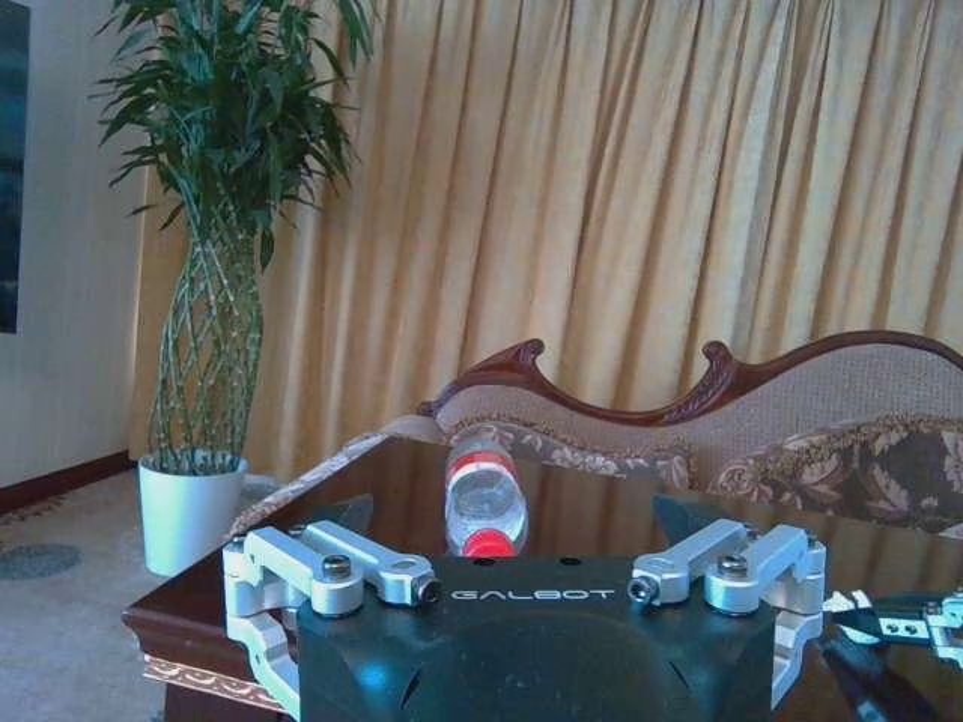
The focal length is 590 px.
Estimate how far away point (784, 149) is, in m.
2.244
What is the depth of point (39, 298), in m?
2.136
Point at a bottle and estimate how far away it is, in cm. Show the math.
Pixel: (486, 510)
Edge pixels: (446, 497), (524, 497)
Size in the image = 524 - 446 = 78 px
True size ~ 6.0 cm
Depth = focal length * true size / size in the image = 590 * 6.0 / 78 = 45.4 cm
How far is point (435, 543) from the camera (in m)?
0.455
